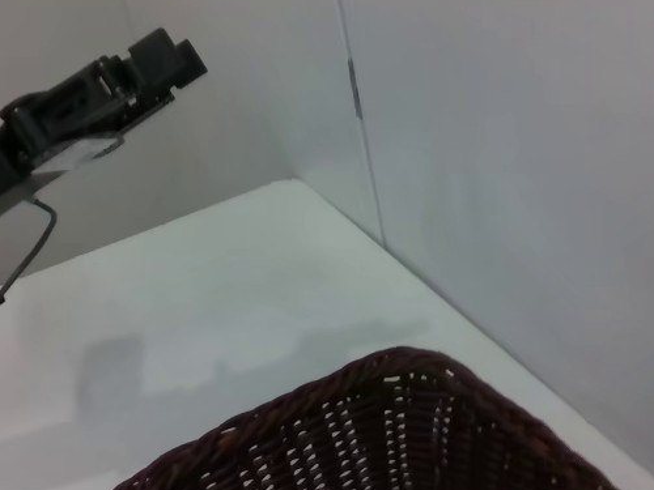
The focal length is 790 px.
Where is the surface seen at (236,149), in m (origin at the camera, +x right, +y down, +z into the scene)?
(-0.136, -0.143, 1.187)

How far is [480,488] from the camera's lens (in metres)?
0.470

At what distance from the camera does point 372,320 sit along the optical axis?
72.3 cm

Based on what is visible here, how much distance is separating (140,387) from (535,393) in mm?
342

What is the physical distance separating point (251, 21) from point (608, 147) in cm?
54.2

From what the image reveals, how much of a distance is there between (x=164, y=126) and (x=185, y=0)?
0.754ft

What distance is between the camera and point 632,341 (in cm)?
47.8

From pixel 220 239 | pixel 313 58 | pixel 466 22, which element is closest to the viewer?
pixel 466 22

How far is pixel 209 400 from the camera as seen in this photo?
26.57 inches

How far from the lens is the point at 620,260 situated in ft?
1.489

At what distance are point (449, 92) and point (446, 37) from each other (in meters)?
0.042

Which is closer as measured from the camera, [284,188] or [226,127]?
[284,188]

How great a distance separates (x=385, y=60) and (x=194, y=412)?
328mm

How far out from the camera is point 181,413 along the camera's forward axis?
26.33 inches

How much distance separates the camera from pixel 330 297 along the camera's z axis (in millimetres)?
768

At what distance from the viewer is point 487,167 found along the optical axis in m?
0.552

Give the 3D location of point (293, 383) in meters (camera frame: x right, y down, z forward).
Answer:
(-0.028, 0.117, 0.668)

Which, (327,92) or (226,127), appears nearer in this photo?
(327,92)

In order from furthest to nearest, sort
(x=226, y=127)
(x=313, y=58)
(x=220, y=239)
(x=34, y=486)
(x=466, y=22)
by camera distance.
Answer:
(x=226, y=127) → (x=220, y=239) → (x=313, y=58) → (x=34, y=486) → (x=466, y=22)

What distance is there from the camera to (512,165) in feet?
1.704

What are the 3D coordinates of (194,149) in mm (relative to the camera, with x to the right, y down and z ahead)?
(-212, -152, 1267)

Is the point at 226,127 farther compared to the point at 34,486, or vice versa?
the point at 226,127

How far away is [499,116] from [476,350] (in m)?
0.225
